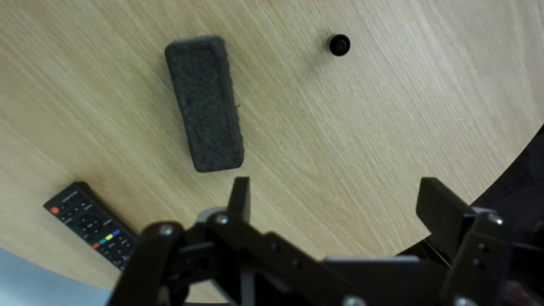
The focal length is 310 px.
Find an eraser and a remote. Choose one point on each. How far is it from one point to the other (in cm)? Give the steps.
Eraser: pixel (205, 106), depth: about 29.0 cm
Remote: pixel (91, 227), depth: about 35.0 cm
Offset in the image plane: about 19.0 cm
Depth offset = 35.0 - 29.0 = 6.0 cm
Total distance = sqrt(offset in the image plane^2 + depth offset^2) = sqrt(19.0^2 + 6.0^2) = 19.9 cm
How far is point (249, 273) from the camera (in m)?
0.095
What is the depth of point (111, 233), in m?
0.357
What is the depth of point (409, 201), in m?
0.370
